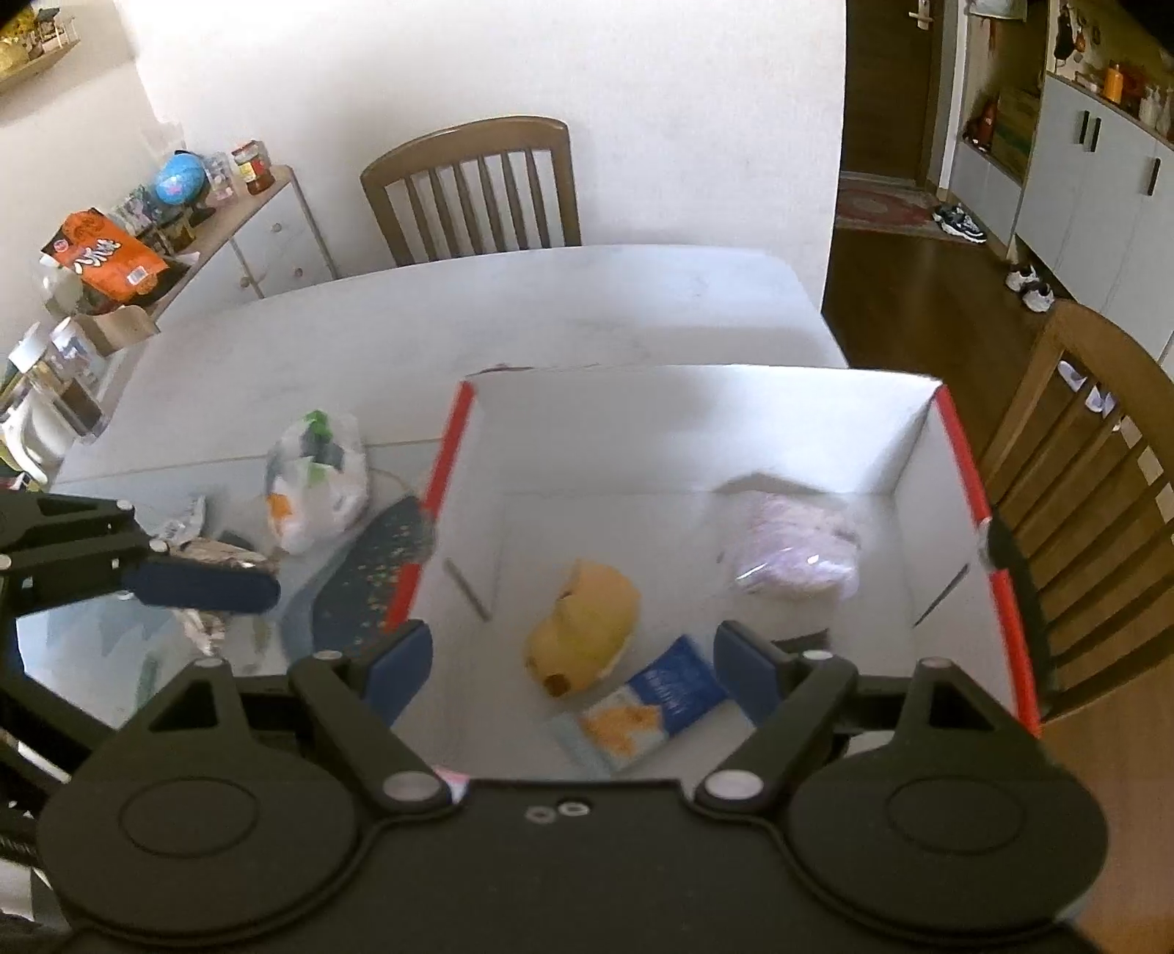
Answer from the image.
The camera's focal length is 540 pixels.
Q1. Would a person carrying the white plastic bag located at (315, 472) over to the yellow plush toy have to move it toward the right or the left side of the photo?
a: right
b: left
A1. a

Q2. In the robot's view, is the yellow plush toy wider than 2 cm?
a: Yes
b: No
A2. a

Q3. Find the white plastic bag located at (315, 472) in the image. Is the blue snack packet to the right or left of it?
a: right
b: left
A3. a

